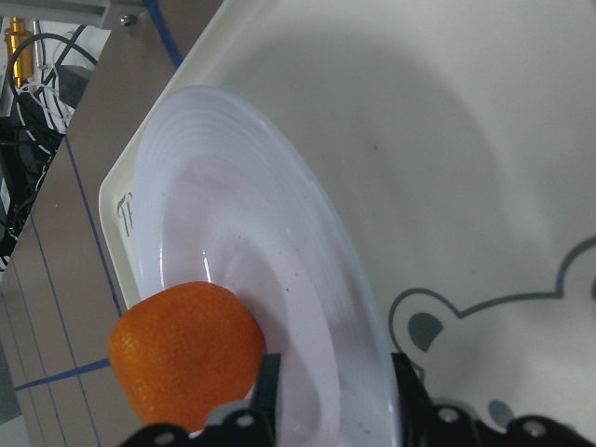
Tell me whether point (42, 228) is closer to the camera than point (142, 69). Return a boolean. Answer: false
